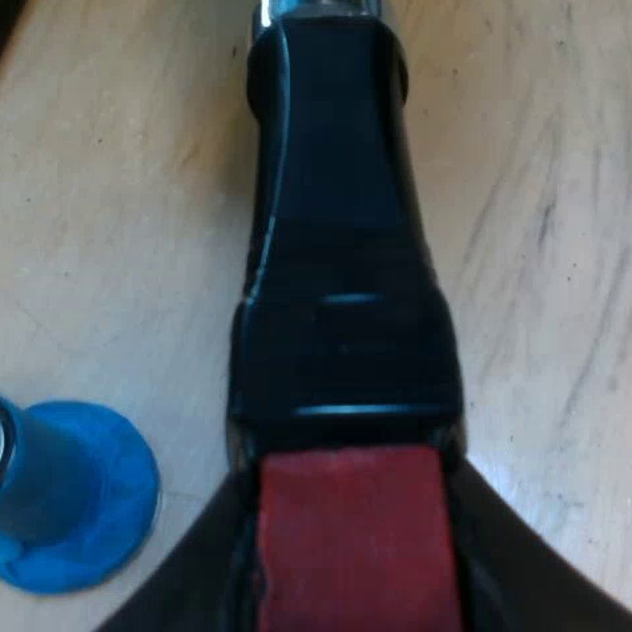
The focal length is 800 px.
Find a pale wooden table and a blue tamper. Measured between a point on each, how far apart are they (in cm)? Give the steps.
Pale wooden table: pixel (591, 260), depth: about 24.3 cm
Blue tamper: pixel (32, 492), depth: about 17.0 cm
Gap in the image plane: about 15.1 cm
Depth gap = 24.3 - 17.0 = 7.3 cm
Distance = sqrt(gap in the image plane^2 + depth gap^2) = sqrt(15.1^2 + 7.3^2) = 16.8 cm
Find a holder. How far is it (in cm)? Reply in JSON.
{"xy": [338, 260], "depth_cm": 9.9}
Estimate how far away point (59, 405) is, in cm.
22.0
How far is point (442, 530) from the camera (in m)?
0.084
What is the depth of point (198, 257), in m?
0.247
